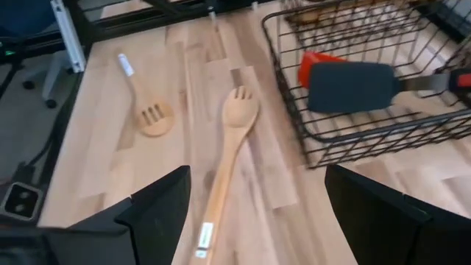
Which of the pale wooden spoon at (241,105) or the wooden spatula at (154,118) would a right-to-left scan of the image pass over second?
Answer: The wooden spatula
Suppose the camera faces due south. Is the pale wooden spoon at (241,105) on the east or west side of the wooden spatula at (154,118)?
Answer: West
